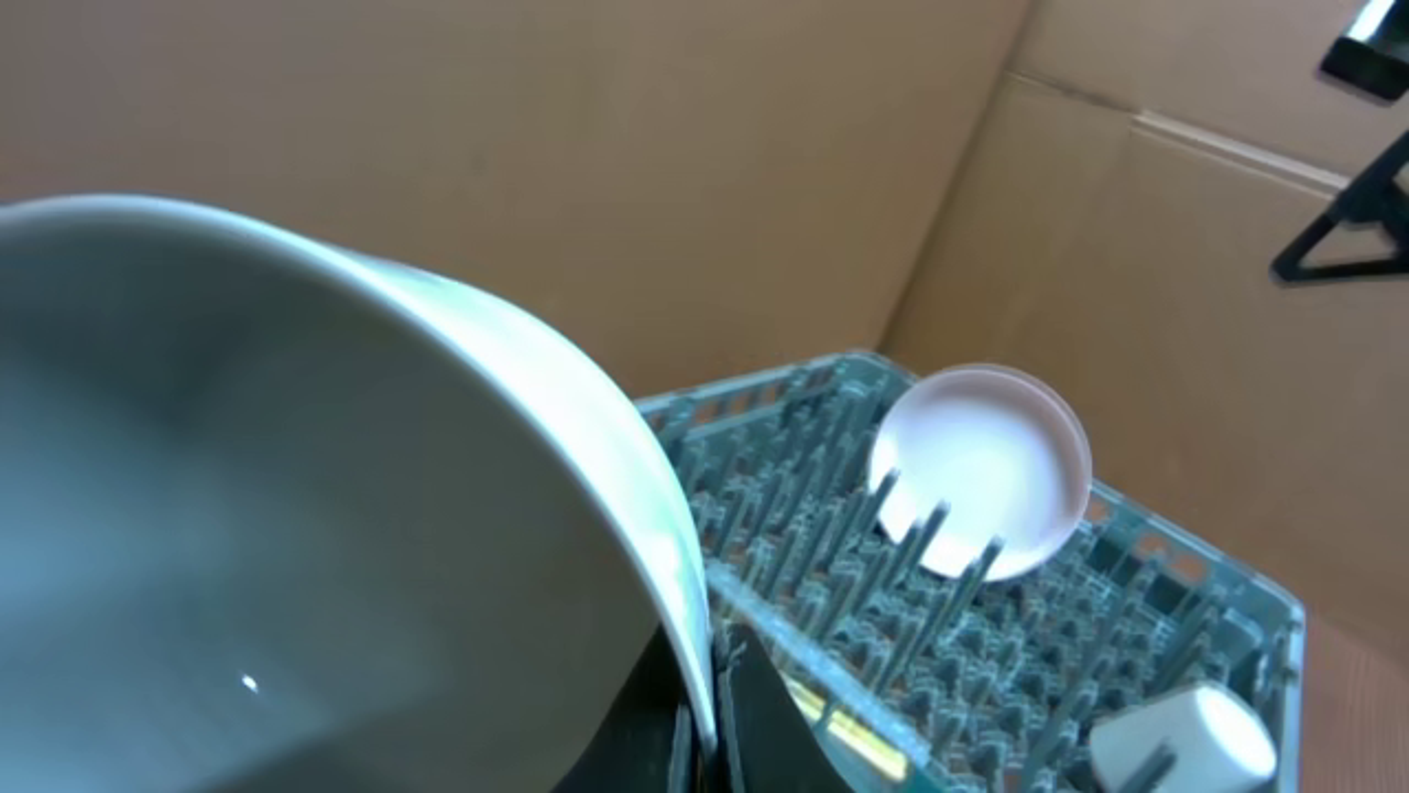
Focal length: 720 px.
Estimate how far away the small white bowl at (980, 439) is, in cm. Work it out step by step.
Physical span ≈ 18.5 cm
Opposite edges: (870, 460), (1091, 482)
Span in pixels = √((1091 - 870)² + (482 - 460)²) = 222 px
Distance = focal length × physical span / span in pixels = 720 × 18.5 / 222 = 60.0 cm
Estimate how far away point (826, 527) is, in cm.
63.0
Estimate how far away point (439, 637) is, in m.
0.135
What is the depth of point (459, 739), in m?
0.133
